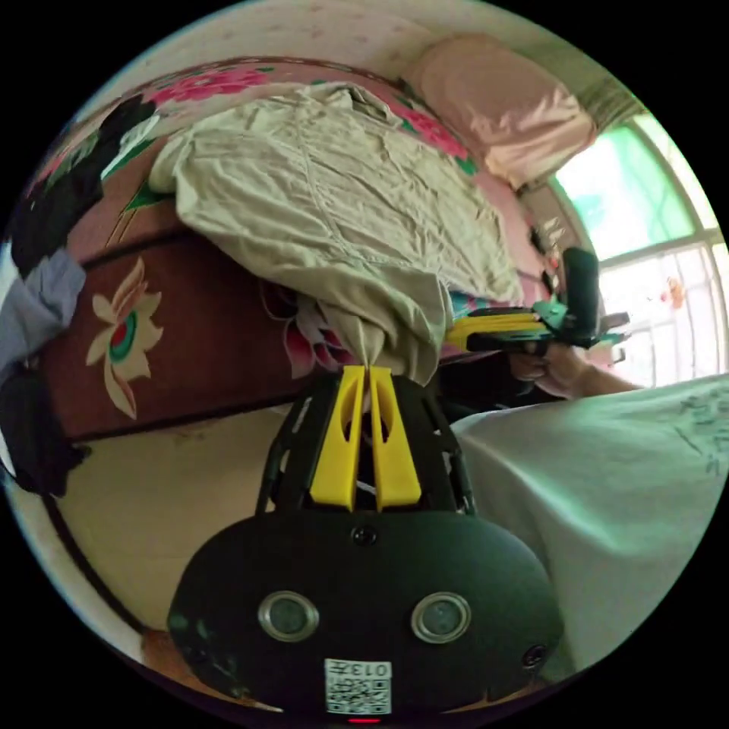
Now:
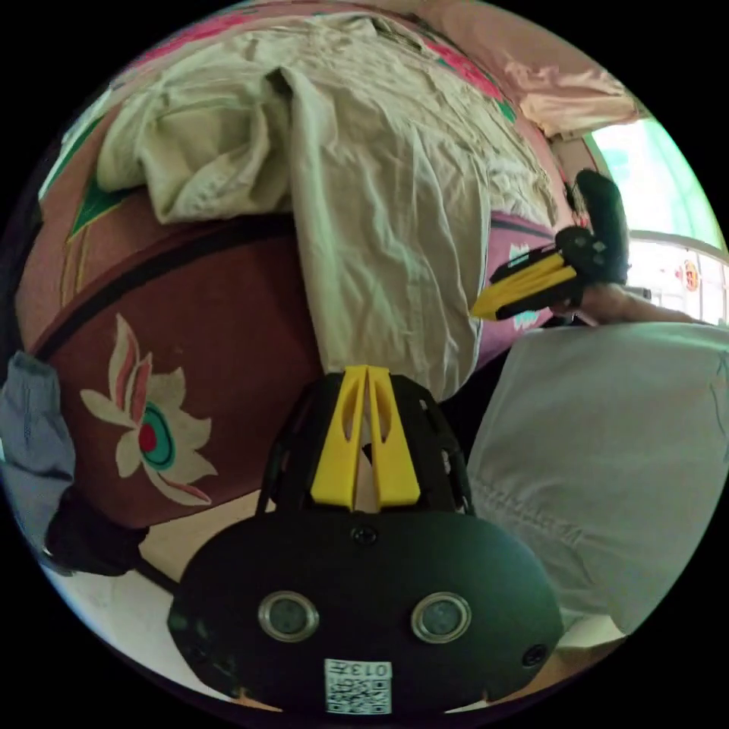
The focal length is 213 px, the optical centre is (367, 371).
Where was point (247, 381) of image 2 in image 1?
[195, 309]
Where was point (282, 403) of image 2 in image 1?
[212, 331]
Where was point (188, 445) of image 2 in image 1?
[141, 344]
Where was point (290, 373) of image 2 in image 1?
[223, 310]
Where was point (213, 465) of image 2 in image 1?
[149, 368]
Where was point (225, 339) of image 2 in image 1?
[192, 281]
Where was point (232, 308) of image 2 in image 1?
[203, 265]
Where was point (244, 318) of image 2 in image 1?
[207, 272]
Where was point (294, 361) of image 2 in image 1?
[228, 303]
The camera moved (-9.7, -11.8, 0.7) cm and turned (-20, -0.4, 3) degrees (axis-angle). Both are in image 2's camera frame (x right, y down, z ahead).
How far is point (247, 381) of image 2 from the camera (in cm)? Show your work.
Match in image 1: (195, 309)
Lens distortion: too large to triangulate
Estimated depth ≈ 13.7 cm
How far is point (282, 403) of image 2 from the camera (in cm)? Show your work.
Match in image 1: (212, 331)
Lens distortion: too large to triangulate
Estimated depth ≈ 15.5 cm
